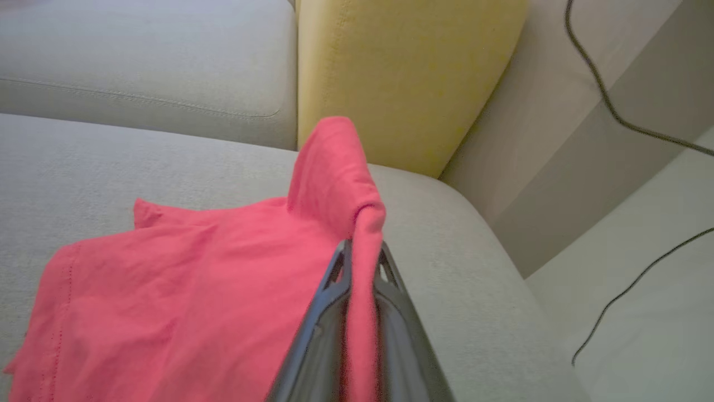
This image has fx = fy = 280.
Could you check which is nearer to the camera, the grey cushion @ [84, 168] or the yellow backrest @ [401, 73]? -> The grey cushion
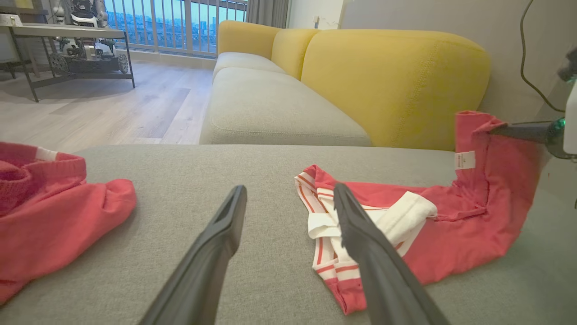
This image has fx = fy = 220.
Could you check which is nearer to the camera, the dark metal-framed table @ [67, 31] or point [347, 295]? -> Point [347, 295]
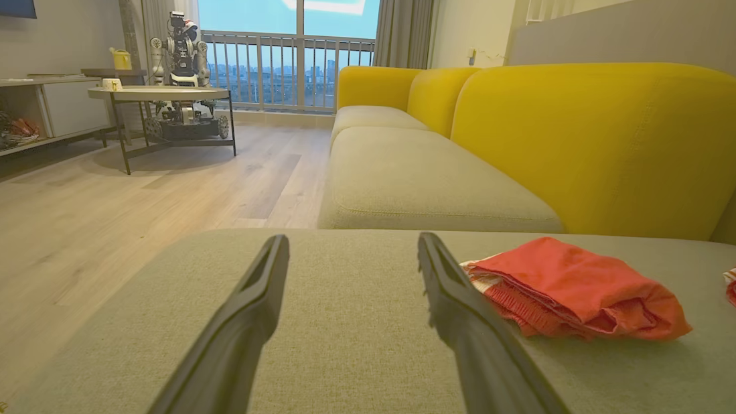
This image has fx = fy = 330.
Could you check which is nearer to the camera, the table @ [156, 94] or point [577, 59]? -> Point [577, 59]
